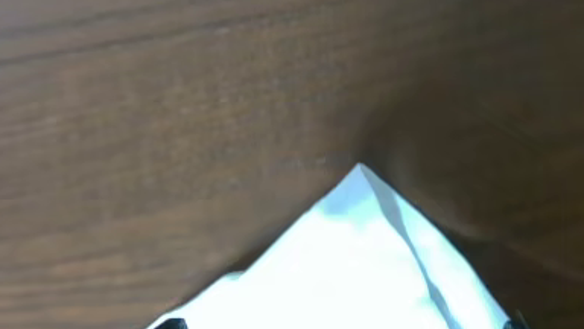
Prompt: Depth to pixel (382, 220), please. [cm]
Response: 14.1 centimetres

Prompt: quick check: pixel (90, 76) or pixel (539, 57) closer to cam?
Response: Pixel (539, 57)

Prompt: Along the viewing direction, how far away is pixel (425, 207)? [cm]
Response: 13.7 centimetres

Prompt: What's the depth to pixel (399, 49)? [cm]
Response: 14.1 centimetres

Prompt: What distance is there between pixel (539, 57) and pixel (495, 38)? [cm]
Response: 1.3 centimetres

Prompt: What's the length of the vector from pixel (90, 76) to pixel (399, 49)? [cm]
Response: 11.0 centimetres

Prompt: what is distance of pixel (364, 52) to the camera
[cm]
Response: 14.5 centimetres

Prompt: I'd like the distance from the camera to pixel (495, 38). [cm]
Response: 13.1 centimetres

